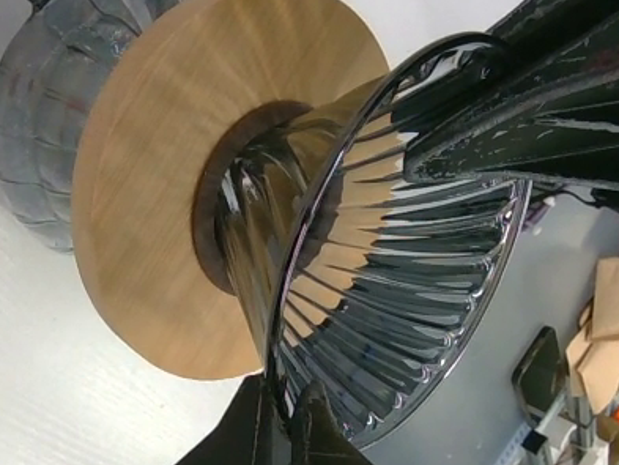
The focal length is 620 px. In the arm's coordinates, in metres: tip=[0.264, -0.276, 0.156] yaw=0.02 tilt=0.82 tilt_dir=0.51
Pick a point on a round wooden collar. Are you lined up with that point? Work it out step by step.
Round wooden collar: pixel (241, 48)
Going straight down, the gripper lands at: (190, 336)
Offset right in the image ≈ 0.022 m
Offset up in the image ≈ 0.074 m
Image right, in the arm's axes = (cos(yaw), sin(yaw)) = (cos(0.02), sin(0.02)) = (1.000, 0.020)
Image up, in the arm's axes = (-sin(yaw), cos(yaw)) = (-0.020, 1.000)
Move = offset right · image right + offset up · image up = 0.022 · (1.000, 0.020) + 0.074 · (-0.020, 1.000) = (0.021, 0.074) m
Target = tip + move = (0.264, -0.276) + (0.021, 0.074) = (0.285, -0.202) m
Length of the move = √(0.021² + 0.074²) = 0.077 m
Lined up (within 0.02 m)? 0.077 ≥ 0.02, so no
